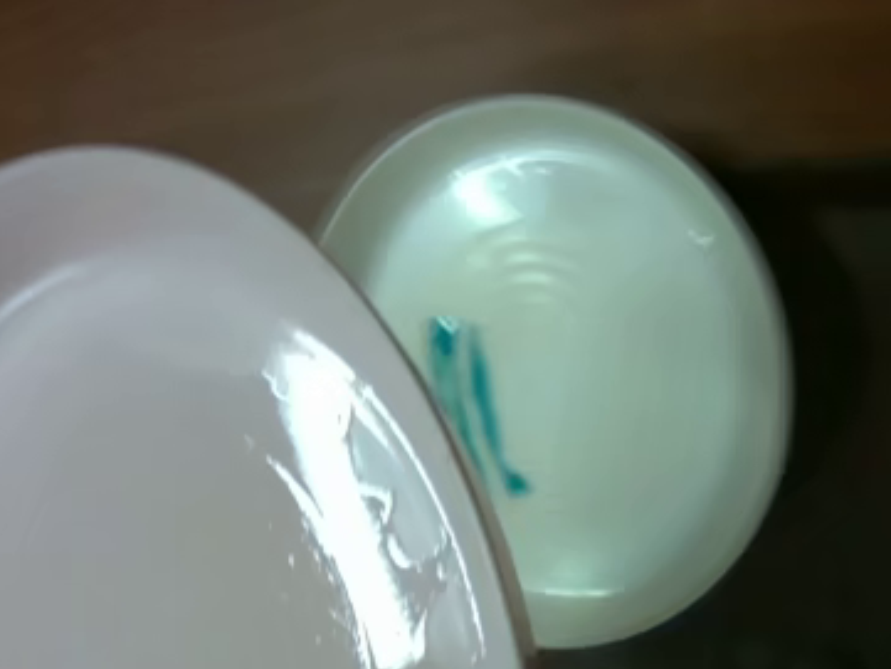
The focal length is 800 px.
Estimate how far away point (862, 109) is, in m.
0.244
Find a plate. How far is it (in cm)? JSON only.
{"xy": [541, 245], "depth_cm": 27.5}
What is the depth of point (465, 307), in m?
0.294
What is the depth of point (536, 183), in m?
0.275
